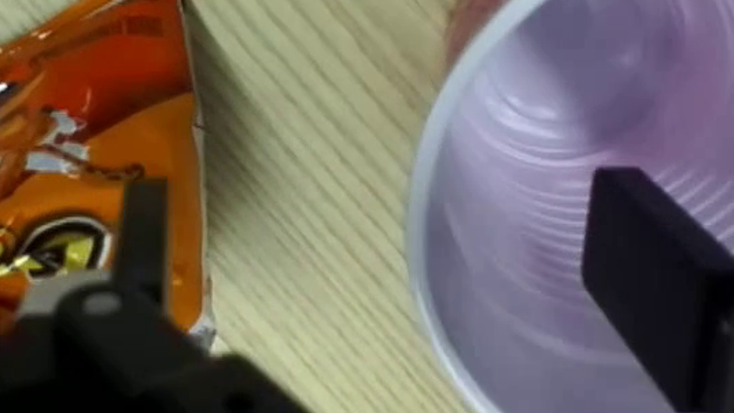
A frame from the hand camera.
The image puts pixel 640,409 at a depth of 18 cm.
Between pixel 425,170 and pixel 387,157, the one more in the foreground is pixel 425,170.
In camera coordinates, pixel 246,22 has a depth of 26 cm.
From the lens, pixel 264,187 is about 27 cm away.
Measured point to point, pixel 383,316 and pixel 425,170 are 15 cm apart.
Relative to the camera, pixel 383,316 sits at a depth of 29 cm.
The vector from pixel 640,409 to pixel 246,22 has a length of 13 cm.
